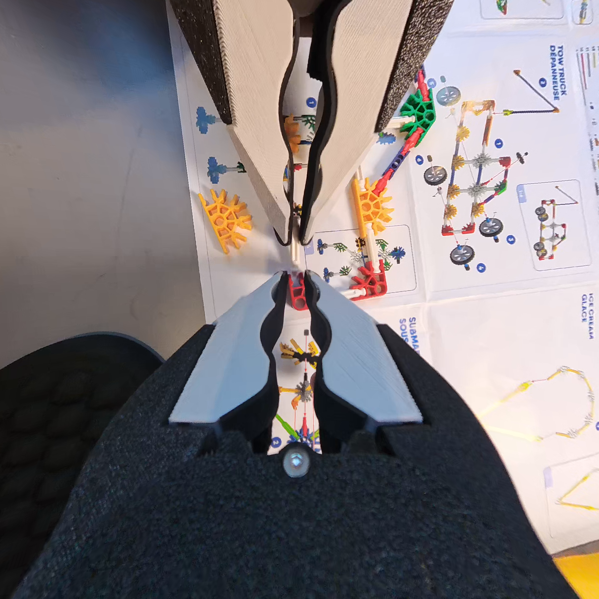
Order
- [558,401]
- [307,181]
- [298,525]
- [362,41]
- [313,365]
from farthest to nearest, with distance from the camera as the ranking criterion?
[558,401] → [313,365] → [307,181] → [362,41] → [298,525]

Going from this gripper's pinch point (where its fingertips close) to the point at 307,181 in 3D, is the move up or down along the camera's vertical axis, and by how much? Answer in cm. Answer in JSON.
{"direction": "up", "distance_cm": 4.5}

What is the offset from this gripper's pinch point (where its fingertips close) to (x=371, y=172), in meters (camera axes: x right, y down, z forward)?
(0.048, -0.071, 0.016)

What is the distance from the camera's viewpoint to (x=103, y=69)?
5.74 inches

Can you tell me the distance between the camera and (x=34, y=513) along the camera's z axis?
0.121 m

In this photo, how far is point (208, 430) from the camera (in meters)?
0.061

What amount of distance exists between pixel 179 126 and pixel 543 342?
0.286 m

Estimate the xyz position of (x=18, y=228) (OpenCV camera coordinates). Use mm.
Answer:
(-155, -39, 139)

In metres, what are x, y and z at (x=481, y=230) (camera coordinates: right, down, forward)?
(0.130, -0.049, 0.179)

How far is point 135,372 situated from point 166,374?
0.076 m

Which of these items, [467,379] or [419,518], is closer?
[419,518]

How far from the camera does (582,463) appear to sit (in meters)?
0.184

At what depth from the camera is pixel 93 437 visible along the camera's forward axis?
0.126 m

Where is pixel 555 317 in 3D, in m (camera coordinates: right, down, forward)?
(0.188, 0.013, 0.185)

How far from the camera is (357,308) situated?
0.104 meters

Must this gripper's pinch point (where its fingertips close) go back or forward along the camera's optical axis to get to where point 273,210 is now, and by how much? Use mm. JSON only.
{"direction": "back", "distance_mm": 26}

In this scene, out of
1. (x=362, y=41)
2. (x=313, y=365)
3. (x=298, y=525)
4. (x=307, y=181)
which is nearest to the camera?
(x=298, y=525)

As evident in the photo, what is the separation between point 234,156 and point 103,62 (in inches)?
3.49

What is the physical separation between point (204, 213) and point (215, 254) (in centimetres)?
2.6

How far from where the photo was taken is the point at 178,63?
0.498ft

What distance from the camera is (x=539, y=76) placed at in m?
0.187

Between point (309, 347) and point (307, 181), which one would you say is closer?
point (307, 181)

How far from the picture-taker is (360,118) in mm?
102

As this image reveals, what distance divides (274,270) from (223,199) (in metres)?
0.052

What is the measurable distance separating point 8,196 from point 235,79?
0.148m

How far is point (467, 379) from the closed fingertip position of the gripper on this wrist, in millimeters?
138
